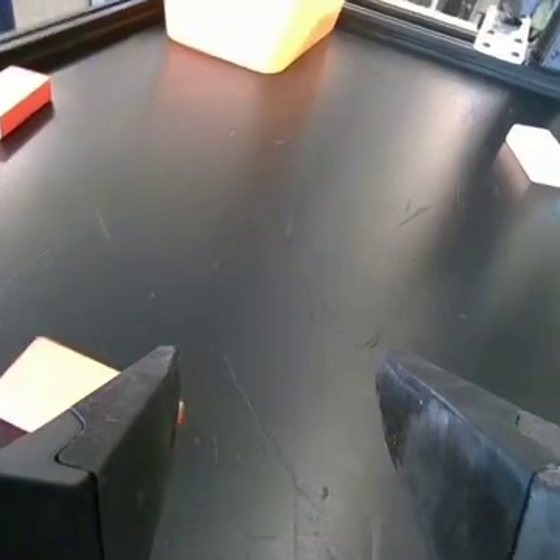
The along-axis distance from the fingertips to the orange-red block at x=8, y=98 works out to 0.224 meters.
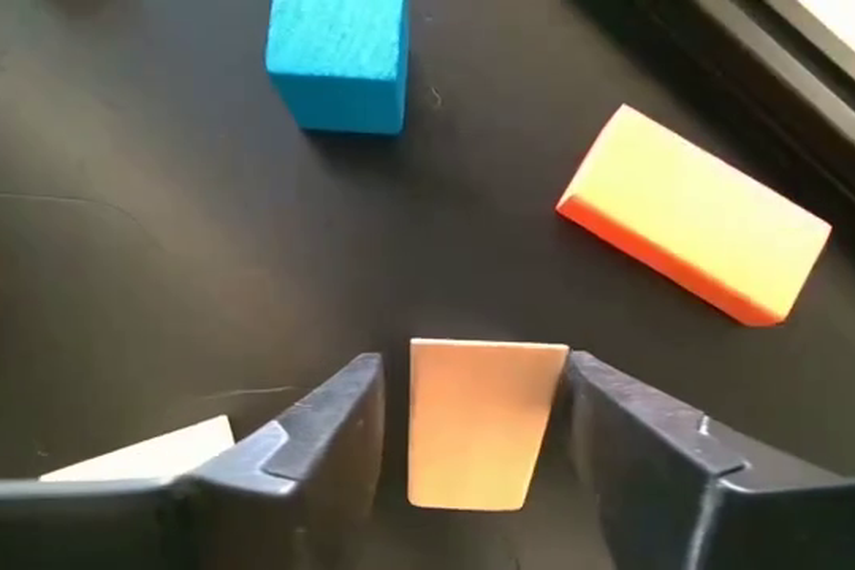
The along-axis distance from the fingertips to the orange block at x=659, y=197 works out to 0.025 meters.
